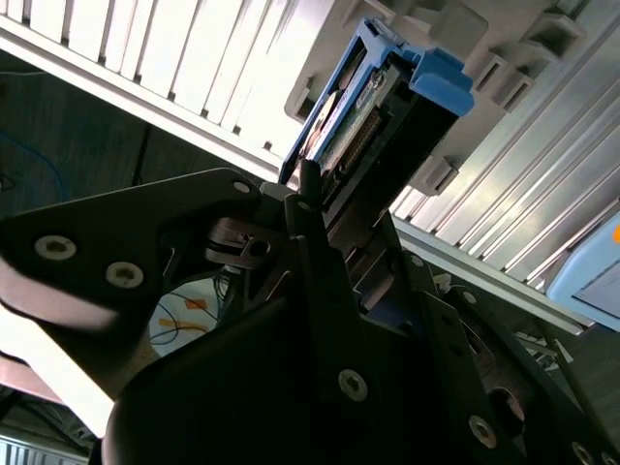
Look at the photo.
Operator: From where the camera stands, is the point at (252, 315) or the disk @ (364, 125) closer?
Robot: That would be the point at (252, 315).
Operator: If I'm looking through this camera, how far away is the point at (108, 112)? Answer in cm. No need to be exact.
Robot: Around 126 centimetres.
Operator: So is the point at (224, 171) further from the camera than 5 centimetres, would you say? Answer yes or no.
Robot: yes
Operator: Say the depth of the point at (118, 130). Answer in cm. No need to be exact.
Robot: 129 centimetres.
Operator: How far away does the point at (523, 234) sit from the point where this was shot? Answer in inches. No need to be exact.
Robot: It's about 19 inches away.
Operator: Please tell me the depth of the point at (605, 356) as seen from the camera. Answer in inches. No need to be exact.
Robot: 70 inches from the camera.
